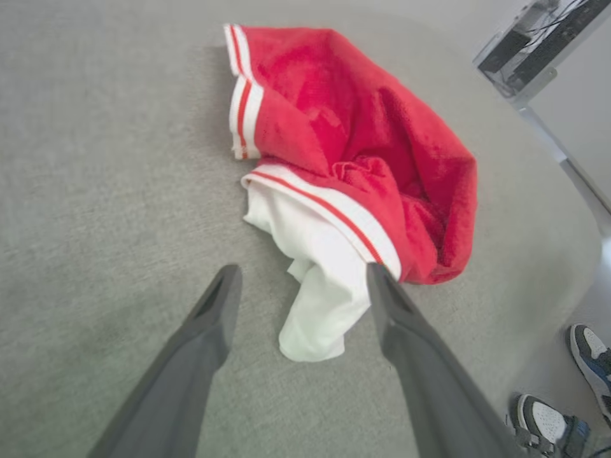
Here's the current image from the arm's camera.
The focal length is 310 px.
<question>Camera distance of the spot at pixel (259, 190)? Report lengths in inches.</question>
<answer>7.3 in</answer>
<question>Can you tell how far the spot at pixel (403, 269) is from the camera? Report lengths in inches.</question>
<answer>6.3 in</answer>
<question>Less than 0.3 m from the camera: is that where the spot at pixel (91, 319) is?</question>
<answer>yes</answer>
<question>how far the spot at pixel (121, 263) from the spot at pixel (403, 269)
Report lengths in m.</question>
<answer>0.141 m</answer>
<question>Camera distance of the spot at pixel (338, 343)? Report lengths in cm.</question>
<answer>16.5 cm</answer>
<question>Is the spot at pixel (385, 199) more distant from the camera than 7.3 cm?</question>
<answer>yes</answer>
